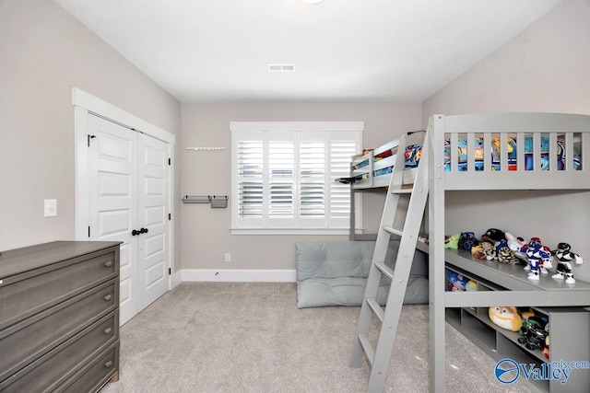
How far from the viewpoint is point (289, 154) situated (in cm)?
375

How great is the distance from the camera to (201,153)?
379 centimetres

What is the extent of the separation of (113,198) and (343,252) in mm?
2563

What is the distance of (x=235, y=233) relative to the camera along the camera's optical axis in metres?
3.78

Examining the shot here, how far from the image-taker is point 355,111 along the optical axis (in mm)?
3785

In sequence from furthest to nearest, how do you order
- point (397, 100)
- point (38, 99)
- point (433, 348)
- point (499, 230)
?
point (397, 100)
point (499, 230)
point (38, 99)
point (433, 348)

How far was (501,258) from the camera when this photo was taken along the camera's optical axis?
6.88 feet

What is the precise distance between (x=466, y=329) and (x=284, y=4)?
3.01 metres

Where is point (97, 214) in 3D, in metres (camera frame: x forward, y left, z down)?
(2.21, 1.62, 0.15)

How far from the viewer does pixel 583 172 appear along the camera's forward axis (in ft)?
4.88

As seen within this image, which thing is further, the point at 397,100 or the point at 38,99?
the point at 397,100

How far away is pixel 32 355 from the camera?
1.21 m

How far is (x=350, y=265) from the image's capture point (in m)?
3.40

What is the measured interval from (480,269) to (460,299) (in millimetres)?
824

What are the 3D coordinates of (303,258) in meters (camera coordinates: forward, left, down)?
(3.42, -0.11, 0.79)

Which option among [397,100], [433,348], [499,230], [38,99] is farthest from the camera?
[397,100]

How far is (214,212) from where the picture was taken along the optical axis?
380 centimetres

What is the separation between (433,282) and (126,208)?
8.71ft

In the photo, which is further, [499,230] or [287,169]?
[287,169]

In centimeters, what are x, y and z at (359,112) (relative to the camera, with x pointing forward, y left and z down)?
(378, -90, -118)

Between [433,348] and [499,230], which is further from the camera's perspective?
[499,230]

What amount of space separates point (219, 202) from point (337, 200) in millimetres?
1648

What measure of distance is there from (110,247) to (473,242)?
2.90m
